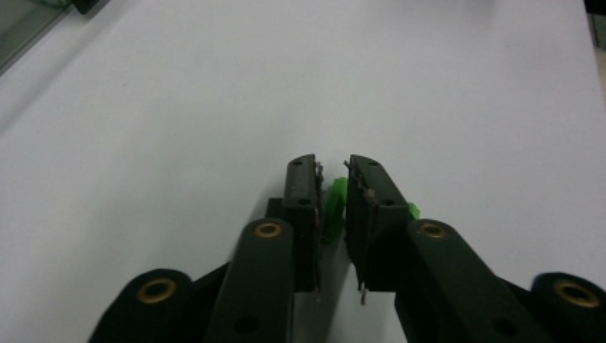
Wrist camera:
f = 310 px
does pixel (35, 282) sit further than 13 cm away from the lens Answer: No
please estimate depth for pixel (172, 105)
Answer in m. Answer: 0.127 m
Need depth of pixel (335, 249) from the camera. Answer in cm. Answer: 9.8 cm
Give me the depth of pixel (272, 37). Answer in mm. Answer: 152 mm
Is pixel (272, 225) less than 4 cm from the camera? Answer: No
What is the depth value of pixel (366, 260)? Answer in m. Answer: 0.075 m
